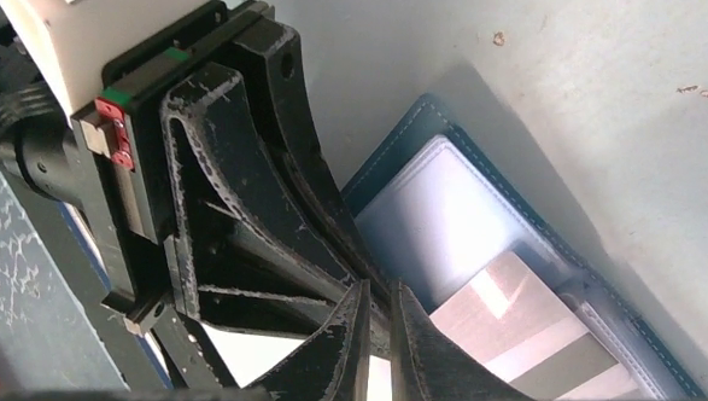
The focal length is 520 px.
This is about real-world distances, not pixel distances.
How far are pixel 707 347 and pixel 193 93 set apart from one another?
0.538 ft

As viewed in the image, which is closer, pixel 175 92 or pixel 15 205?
pixel 175 92

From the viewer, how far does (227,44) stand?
5.91 inches

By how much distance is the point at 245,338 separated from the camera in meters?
0.30

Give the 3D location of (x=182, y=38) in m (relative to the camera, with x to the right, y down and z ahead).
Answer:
(-0.047, -0.044, 0.149)

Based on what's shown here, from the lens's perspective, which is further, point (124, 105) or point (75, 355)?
point (75, 355)

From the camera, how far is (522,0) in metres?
0.16

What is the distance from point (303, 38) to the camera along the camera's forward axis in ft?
0.70

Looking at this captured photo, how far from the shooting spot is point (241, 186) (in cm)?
14.6

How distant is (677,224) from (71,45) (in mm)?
164

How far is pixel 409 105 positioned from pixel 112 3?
101 millimetres

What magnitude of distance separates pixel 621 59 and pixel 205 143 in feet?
0.38

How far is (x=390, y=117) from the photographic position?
19.8cm

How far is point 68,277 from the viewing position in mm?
413

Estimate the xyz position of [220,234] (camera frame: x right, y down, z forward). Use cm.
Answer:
(-4.4, 1.2, 17.5)

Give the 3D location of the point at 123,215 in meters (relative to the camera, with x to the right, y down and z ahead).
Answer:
(-0.066, 0.005, 0.153)

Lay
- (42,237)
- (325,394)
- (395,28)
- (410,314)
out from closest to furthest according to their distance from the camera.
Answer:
(325,394), (410,314), (395,28), (42,237)

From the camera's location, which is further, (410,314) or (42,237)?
(42,237)

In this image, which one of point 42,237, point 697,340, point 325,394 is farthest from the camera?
point 42,237

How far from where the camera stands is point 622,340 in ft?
0.50

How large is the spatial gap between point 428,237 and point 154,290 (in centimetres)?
9.7

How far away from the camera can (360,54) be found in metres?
0.20

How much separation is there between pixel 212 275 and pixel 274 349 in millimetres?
120
